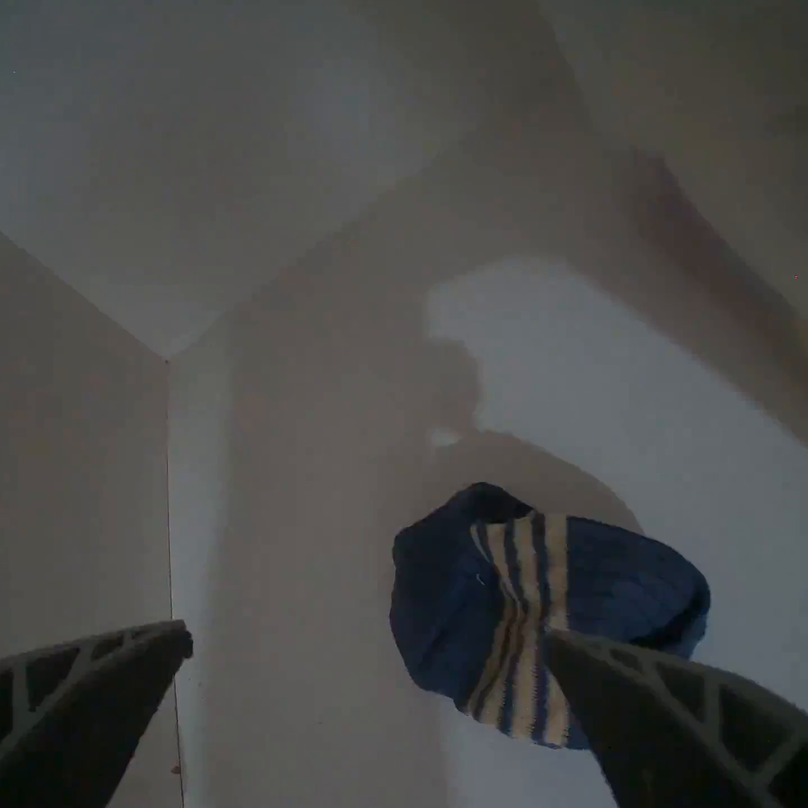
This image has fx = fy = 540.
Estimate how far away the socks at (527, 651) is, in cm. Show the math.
Actual span ~ 8.3 cm
Opposite edges: (500, 733), (573, 516)
Span in the image = sqrt((573 - 500)**2 + (733 - 516)**2) = 229 px
Distance = focal length * actual span / span in the image = 540 * 8.3 / 229 = 19.6 cm
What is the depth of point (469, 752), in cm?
23.3
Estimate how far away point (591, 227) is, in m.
0.322
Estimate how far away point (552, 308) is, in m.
0.311
